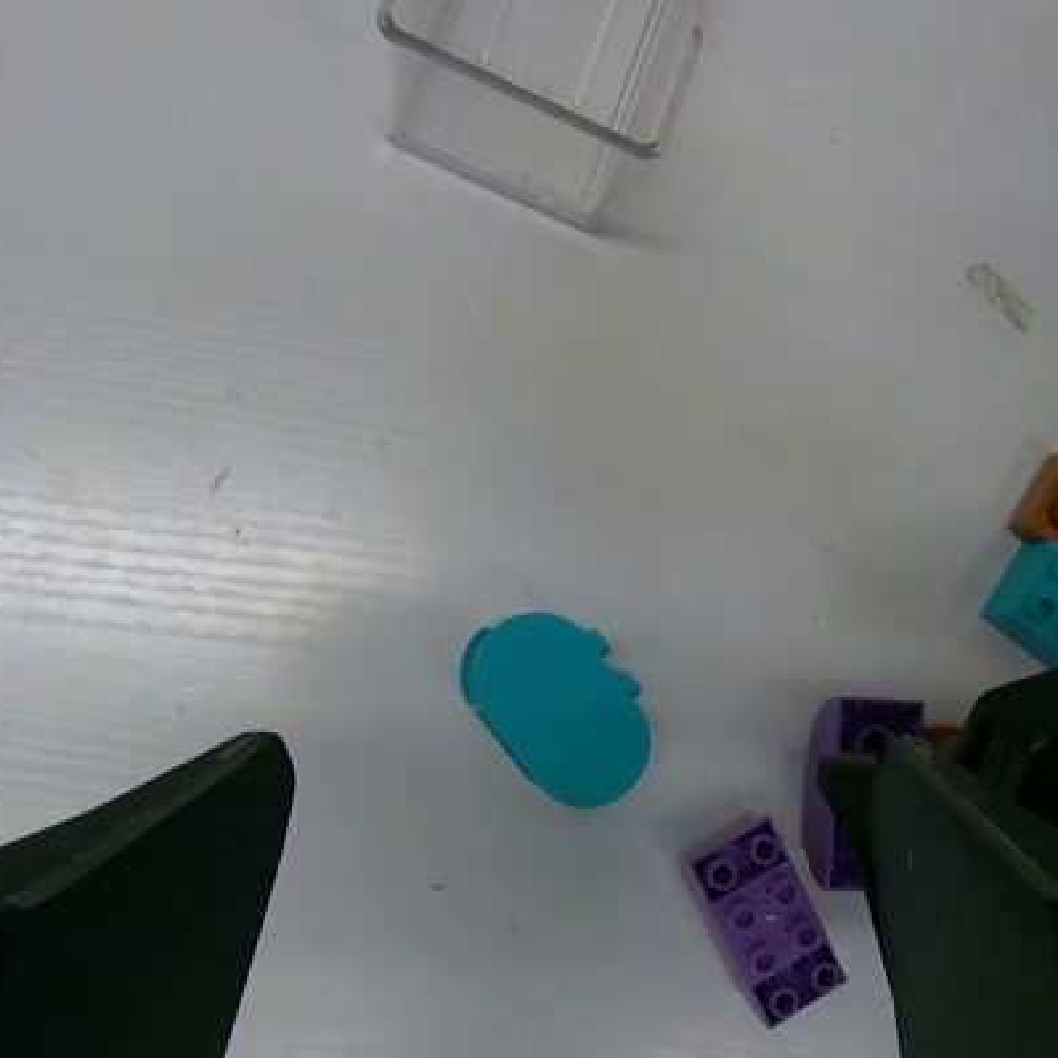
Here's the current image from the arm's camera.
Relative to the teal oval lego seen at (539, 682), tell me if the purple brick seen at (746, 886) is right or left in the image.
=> right
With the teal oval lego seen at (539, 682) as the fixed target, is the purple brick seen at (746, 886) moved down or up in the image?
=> up
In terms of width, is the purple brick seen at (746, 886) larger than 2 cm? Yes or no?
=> yes
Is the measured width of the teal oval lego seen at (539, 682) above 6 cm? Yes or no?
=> no
